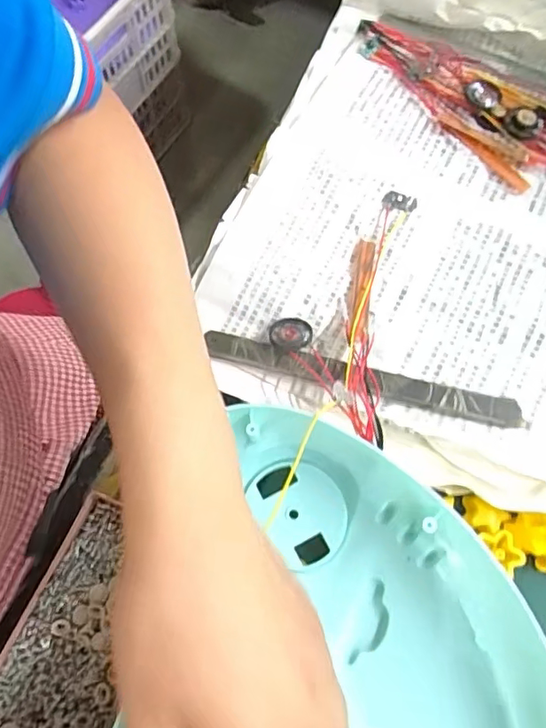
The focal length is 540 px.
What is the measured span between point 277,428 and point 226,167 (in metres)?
1.15

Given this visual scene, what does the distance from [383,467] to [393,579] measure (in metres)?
0.06

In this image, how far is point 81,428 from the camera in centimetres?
34.0

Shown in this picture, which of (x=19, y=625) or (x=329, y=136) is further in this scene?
(x=329, y=136)

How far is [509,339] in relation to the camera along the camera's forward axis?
1.149 ft

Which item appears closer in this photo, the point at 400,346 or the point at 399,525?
the point at 399,525

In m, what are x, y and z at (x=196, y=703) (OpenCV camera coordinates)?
(-0.023, 0.101, 0.158)

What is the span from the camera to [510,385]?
345 mm

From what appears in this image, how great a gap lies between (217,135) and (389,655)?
4.016 ft

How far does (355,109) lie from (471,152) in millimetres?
93

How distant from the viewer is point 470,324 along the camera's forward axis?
0.36 metres

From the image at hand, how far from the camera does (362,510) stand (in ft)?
0.89

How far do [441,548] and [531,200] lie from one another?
0.884ft

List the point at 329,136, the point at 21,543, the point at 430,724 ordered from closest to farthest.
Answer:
the point at 430,724 → the point at 21,543 → the point at 329,136

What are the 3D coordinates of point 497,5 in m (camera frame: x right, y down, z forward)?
(0.178, -0.284, 0.434)

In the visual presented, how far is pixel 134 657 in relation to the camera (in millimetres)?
164

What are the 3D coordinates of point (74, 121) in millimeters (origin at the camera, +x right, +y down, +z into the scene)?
(-78, -95, 207)

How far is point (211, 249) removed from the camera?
1.235 ft

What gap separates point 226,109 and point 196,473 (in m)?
1.21

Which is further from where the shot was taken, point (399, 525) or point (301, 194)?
point (301, 194)

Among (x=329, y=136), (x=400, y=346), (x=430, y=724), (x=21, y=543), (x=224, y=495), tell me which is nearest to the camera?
(x=224, y=495)

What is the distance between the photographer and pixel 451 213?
38.2 cm

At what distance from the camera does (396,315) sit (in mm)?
358
